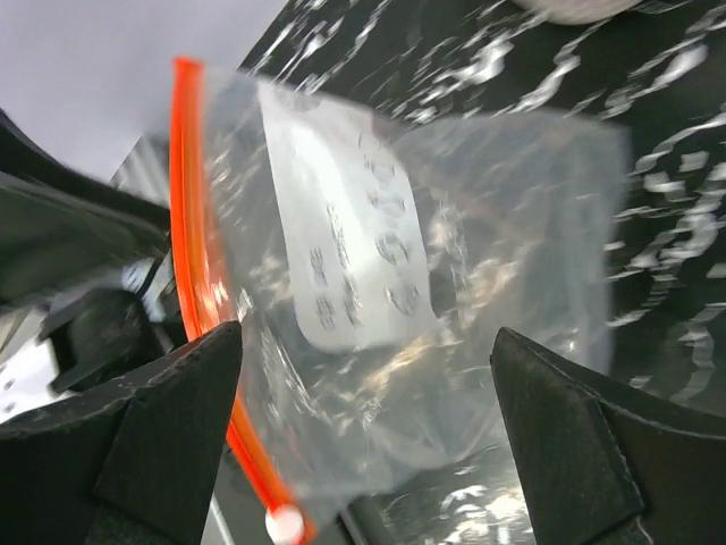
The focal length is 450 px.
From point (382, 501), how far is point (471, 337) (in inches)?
5.96

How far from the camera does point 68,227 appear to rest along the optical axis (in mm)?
191

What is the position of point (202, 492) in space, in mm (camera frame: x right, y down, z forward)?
(-43, 56, 114)

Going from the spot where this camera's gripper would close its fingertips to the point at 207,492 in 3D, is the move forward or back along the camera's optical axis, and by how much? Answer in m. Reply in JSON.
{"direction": "back", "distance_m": 0.032}

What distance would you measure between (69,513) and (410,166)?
0.345m

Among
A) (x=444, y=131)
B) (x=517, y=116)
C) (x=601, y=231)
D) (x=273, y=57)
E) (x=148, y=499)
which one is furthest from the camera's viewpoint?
(x=273, y=57)

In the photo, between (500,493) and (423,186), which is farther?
(423,186)

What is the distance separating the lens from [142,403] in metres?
0.085

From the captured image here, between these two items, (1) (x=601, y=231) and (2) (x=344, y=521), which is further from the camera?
(2) (x=344, y=521)

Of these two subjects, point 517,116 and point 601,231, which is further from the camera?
point 517,116

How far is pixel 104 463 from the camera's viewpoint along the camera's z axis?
0.238 feet

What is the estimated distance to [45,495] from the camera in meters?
0.060

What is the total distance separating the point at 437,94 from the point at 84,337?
13.52 inches

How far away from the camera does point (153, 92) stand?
0.542 meters

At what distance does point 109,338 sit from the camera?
1.117ft

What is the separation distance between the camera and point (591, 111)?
308mm

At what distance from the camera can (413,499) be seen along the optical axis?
34.2cm

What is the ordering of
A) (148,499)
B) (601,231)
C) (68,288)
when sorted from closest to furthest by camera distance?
1. (148,499)
2. (68,288)
3. (601,231)

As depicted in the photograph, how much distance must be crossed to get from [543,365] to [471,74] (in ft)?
1.035

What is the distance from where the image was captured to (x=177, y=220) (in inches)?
8.18

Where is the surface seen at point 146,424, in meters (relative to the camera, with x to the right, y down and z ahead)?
(-0.043, 0.029, 0.086)

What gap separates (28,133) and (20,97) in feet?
0.155

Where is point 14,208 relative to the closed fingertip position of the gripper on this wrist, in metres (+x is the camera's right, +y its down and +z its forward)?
(-0.144, -0.048, 0.032)

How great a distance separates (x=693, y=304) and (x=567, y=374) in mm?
228

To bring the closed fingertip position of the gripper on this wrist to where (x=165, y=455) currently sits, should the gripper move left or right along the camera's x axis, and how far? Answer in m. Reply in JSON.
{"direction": "left", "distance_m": 0.041}

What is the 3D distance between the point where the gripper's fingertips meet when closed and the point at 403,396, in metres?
0.220

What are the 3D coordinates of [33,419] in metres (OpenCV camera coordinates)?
(-0.055, 0.023, 0.072)
